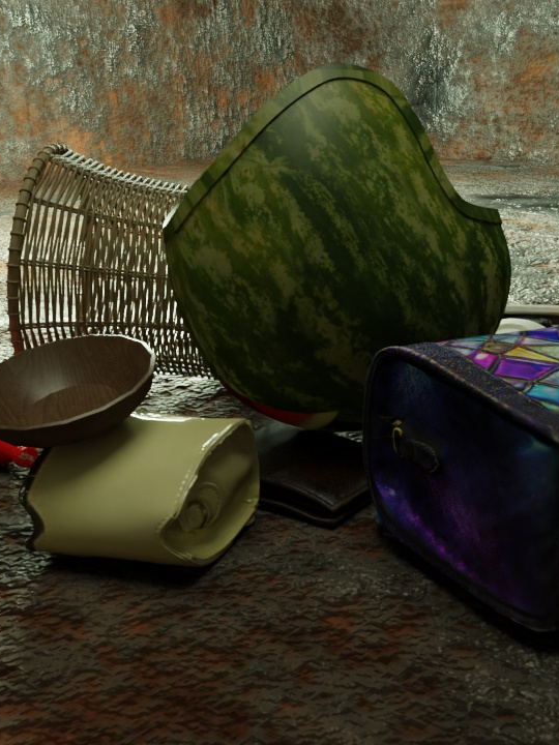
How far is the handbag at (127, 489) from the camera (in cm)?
60.4
